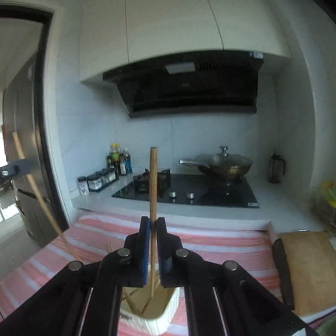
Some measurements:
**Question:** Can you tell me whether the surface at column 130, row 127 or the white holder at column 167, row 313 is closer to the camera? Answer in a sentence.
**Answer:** Comparing how far the surface at column 130, row 127 and the white holder at column 167, row 313 are from the camera, the nearer is the white holder at column 167, row 313.

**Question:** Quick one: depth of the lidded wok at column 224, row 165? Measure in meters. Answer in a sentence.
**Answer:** Measured from the camera, the lidded wok at column 224, row 165 is 0.709 m away.

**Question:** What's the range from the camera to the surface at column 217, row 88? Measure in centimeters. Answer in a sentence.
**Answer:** The depth of the surface at column 217, row 88 is 82.4 cm.

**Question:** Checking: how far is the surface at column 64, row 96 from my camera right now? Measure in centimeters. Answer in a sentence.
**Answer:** The distance between the lens and the surface at column 64, row 96 is 71.9 cm.

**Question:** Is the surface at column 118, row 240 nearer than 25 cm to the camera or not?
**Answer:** no

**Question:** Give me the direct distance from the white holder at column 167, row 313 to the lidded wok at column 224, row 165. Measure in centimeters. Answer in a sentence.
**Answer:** The white holder at column 167, row 313 and the lidded wok at column 224, row 165 are 63.5 cm apart.

